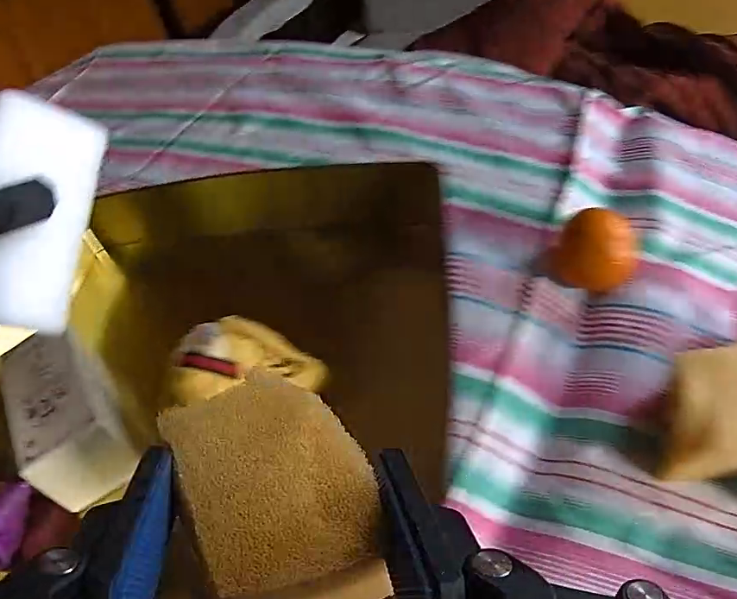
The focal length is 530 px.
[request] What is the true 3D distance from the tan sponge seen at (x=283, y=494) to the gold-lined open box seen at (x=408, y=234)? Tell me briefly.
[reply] 24.6 centimetres or so.
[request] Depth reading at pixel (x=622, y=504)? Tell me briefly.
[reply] Looks like 21.7 centimetres.
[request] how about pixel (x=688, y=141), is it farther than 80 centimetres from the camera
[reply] no
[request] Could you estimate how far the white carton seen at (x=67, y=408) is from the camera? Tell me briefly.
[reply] Somewhere near 22.5 centimetres.
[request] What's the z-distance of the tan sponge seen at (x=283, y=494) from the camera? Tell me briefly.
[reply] 10.8 centimetres from the camera.
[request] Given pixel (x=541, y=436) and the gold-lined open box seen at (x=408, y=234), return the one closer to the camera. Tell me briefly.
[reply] Going with pixel (x=541, y=436).
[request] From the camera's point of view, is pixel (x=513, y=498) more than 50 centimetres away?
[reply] no
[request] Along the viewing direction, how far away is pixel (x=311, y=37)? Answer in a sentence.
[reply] I'd say 107.3 centimetres.
